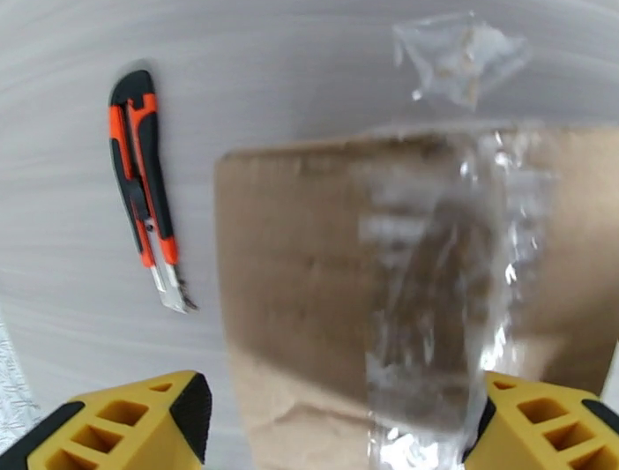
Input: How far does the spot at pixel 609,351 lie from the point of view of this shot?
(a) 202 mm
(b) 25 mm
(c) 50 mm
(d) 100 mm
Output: d
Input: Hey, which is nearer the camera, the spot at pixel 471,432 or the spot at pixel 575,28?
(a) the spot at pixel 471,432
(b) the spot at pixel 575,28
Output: a
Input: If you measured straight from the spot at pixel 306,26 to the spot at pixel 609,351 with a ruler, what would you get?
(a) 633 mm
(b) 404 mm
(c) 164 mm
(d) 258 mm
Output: d
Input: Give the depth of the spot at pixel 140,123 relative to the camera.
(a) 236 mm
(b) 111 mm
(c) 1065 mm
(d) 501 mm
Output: a
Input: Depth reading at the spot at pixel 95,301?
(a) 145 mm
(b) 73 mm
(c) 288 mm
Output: c
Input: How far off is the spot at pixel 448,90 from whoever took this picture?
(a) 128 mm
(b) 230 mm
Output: b
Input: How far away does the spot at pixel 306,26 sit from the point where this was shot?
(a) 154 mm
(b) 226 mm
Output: b
